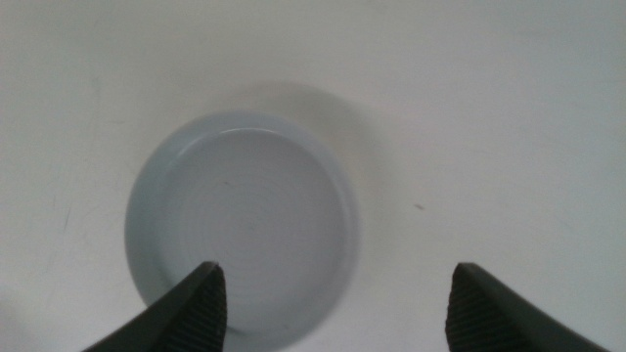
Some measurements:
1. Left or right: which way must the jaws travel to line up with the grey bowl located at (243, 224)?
left
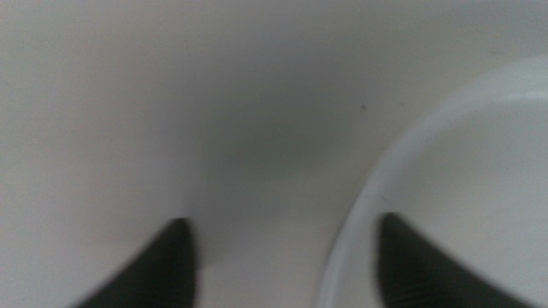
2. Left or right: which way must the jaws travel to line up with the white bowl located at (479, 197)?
right
